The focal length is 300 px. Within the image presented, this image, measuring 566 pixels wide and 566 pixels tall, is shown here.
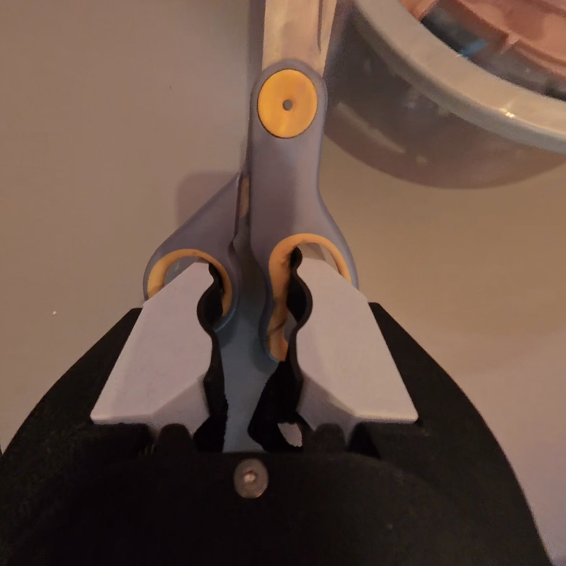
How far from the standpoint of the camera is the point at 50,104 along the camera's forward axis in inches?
5.59

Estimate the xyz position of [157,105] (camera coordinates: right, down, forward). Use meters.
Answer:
(-0.068, -0.094, 0.148)

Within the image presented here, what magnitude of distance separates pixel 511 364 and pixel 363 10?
6.93 inches

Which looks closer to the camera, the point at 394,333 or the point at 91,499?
the point at 91,499

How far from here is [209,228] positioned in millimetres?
113

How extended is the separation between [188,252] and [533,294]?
0.579 ft

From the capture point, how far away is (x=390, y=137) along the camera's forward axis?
16.0cm

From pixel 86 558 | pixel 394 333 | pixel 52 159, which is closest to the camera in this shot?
pixel 86 558

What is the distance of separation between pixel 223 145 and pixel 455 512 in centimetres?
15.9

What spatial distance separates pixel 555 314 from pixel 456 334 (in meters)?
0.052

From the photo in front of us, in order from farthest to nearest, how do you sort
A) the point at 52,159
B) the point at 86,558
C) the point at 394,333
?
the point at 52,159 → the point at 394,333 → the point at 86,558

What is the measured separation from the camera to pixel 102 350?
0.073 m

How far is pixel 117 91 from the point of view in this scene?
0.476 ft

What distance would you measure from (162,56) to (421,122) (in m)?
0.140

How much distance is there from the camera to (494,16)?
94mm

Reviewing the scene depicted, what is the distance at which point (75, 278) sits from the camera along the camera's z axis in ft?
0.485

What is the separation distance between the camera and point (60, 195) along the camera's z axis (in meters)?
0.145

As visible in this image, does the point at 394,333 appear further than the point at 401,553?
Yes

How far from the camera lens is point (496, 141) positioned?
16.5 centimetres

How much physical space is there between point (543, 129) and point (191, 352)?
0.122 metres

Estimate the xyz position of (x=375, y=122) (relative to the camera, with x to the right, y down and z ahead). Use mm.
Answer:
(47, -84, 159)

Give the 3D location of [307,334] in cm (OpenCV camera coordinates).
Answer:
(0.6, 1.4, 8.4)
